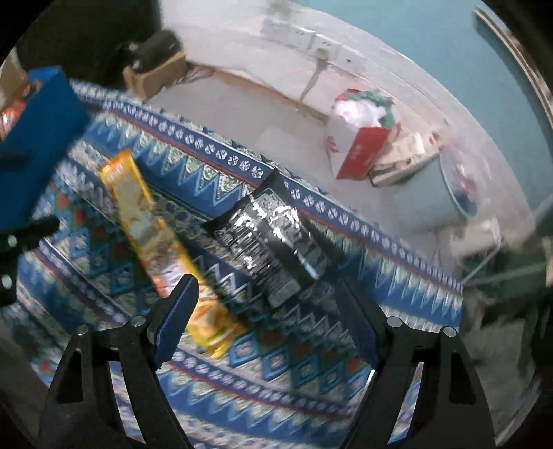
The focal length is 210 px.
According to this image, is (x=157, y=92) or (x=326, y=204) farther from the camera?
(x=157, y=92)

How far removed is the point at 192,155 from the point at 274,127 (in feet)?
1.889

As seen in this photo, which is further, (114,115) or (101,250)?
(114,115)

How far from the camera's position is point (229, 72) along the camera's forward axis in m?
0.712

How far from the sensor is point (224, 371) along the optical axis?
176mm

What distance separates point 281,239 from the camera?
0.178m

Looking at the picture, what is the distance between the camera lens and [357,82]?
0.527 metres

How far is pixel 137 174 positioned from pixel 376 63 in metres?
0.667

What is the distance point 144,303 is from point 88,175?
0.162 meters

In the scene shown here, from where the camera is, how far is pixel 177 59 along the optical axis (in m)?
0.629

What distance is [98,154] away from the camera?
0.188 m

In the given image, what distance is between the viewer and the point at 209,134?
21.2 centimetres

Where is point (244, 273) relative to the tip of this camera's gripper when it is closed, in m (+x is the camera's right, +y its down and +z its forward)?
(-0.024, 0.013, 0.076)

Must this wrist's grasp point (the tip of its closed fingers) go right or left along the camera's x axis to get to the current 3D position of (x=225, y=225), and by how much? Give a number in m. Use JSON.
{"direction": "left", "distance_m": 0.039}

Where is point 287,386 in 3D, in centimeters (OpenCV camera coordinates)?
(2.1, 17.5, 17.9)

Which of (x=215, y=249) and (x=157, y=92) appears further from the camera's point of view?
(x=157, y=92)

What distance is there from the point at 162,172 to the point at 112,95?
0.619 ft

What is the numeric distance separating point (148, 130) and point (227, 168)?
0.113 metres

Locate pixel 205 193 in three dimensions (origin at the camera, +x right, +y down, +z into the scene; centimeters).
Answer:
(-6.4, -3.0, 21.1)

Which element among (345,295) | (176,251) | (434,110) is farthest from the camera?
(434,110)

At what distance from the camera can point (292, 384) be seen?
18.0cm

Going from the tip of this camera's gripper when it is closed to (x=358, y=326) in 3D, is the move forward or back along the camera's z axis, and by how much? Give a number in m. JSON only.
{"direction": "back", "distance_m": 0.051}

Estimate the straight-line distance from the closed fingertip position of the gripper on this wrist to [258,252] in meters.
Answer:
0.050

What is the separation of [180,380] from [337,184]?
682 mm

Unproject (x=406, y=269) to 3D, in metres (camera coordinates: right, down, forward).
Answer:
(0.164, 0.054, 0.208)

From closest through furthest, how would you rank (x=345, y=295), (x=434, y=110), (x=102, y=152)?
1. (x=345, y=295)
2. (x=102, y=152)
3. (x=434, y=110)

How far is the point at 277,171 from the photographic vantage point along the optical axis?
204mm
